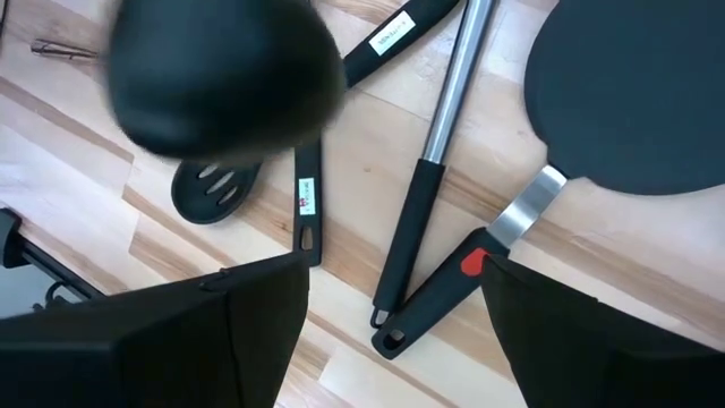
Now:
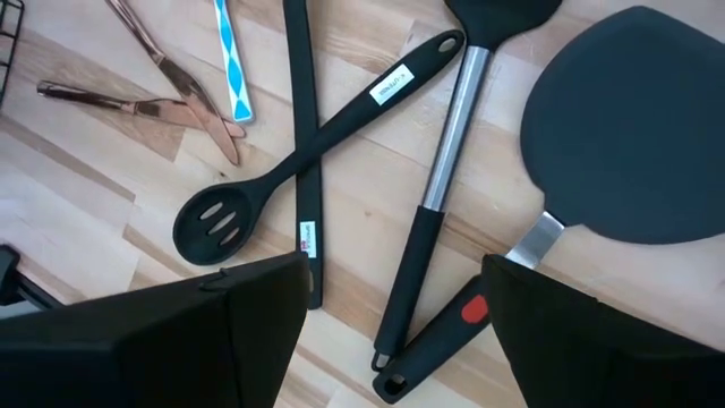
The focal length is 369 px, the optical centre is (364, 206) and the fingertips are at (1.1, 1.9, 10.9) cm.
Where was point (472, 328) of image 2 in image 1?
[470, 282]
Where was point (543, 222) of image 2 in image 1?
[544, 177]
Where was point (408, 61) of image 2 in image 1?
[409, 8]
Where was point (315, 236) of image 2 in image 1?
[314, 193]
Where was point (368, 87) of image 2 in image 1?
[368, 37]
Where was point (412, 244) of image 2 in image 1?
[411, 200]
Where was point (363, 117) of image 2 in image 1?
[362, 68]
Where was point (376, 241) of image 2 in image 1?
[375, 198]
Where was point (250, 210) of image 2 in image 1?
[248, 168]
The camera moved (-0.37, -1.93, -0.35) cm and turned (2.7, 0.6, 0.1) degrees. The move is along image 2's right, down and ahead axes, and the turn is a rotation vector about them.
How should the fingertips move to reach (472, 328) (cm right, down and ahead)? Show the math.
In image 1: (470, 282)
Lens distortion: small
Without the rotation = (470, 282) rotated by (-2.7, -0.6, -0.1) degrees = (467, 300)
Parallax in y = 300 - 328 = -28 px
Pixels from centre = 300 - 206 = 94 px
Depth = (focal length * move down - pixels from centre * move ahead) / parallax = (369 * (-1.93) - 94 * (-0.35)) / (-28) = (-712.17 - (-32.9)) / (-28) = -679.27 / (-28) = 24.3 cm
Right of the camera = (x - centre x) * depth / focal length = (472 - 364) * 24.3 / 369 = 7.1 cm
Down from the camera = (y - centre y) * depth / focal length = (328 - 206) * 24.3 / 369 = 8.0 cm
From the fingertips = (right, down, depth) - fingertips = (7.1, 8.0, 24.3) - (1.1, 1.9, 10.9) = (6.0, 6.1, 13.4) cm
Between the fingers? no
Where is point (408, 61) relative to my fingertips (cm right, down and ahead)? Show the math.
In image 1: (409, 8)
Lens distortion: small
Without the rotation = (409, 8) rotated by (-2.7, -0.6, -0.1) degrees = (404, 30)
Parallax in y = 30 - 61 = -31 px
Pixels from centre = 30 - 206 = -176 px
Depth = (focal length * move down - pixels from centre * move ahead) / parallax = (369 * (-1.93) - (-176) * (-0.35)) / (-31) = (-712.17 - 61.6) / (-31) = -773.77 / (-31) = 25.0 cm
Right of the camera = (x - centre x) * depth / focal length = (408 - 364) * 25.0 / 369 = 3.0 cm
Down from the camera = (y - centre y) * depth / focal length = (61 - 206) * 25.0 / 369 = -9.8 cm
From the fingertips = (right, down, depth) - fingertips = (3.0, -9.8, 25.0) - (1.1, 1.9, 10.9) = (1.9, -11.7, 14.1) cm
Between the fingers? no
